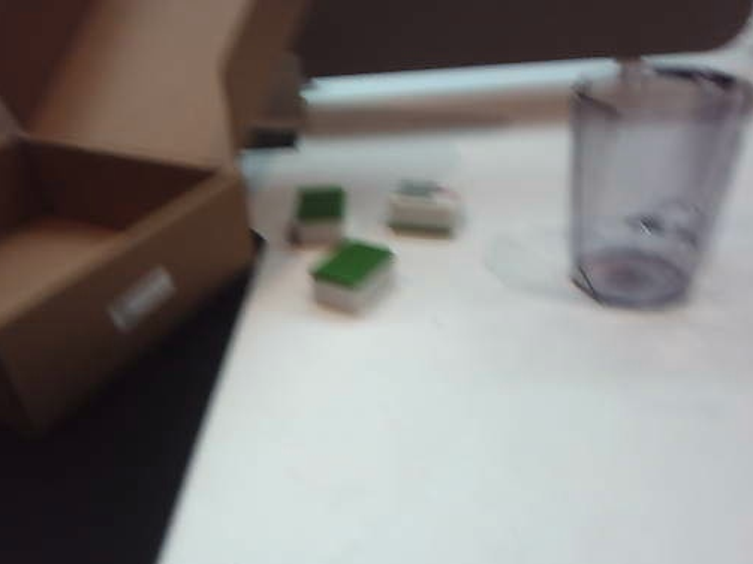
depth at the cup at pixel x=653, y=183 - 32.0 cm.
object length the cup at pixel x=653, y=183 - 12.4 cm.
